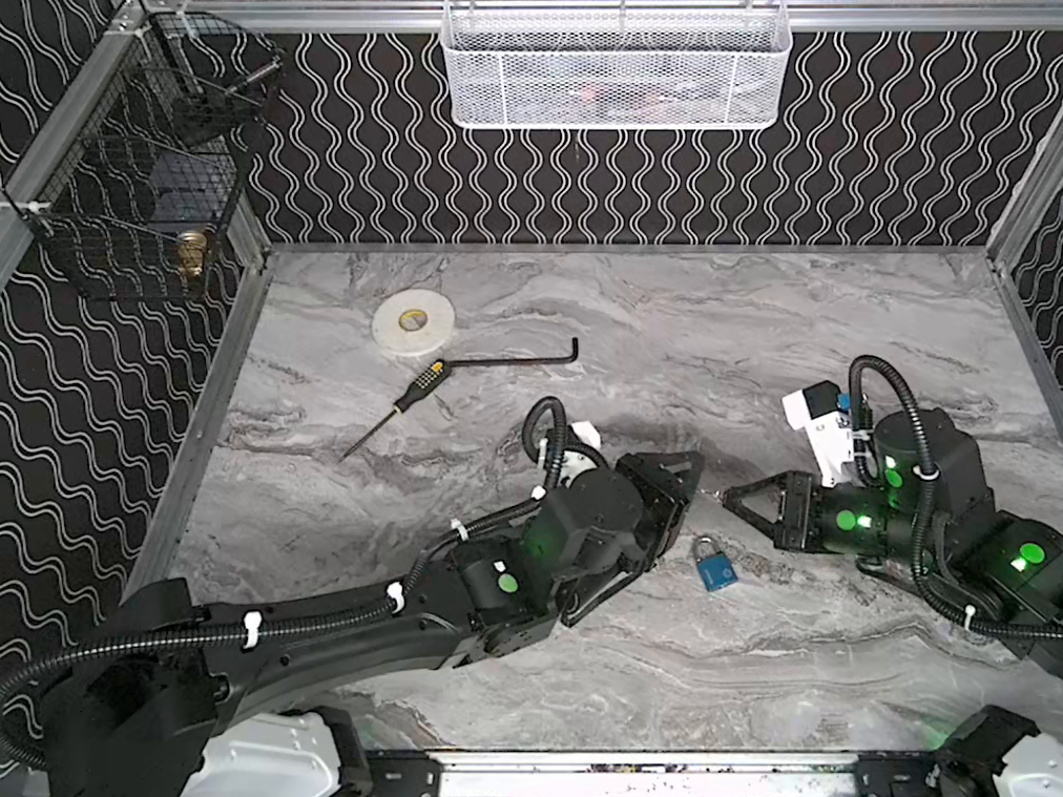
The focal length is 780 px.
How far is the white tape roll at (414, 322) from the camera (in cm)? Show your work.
Endpoints: (373, 322), (455, 322)
Real span ≈ 11.8 cm
Span in the image = 455 − 373 = 82 px
Distance = focal length × real span ÷ span in the image = 780 × 11.8 ÷ 82 = 112.2 cm
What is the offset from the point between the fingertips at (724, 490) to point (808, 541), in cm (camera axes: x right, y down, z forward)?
5.3, 2.3, -9.1
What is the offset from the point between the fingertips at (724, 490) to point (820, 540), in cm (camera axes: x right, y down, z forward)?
6.6, 2.4, -8.2
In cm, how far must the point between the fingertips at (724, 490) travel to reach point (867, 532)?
14.5
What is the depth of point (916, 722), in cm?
80.5
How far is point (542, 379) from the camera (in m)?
1.072
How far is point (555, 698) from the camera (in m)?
0.823
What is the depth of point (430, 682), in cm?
83.1
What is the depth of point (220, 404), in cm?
107.3
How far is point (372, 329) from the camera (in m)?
1.118
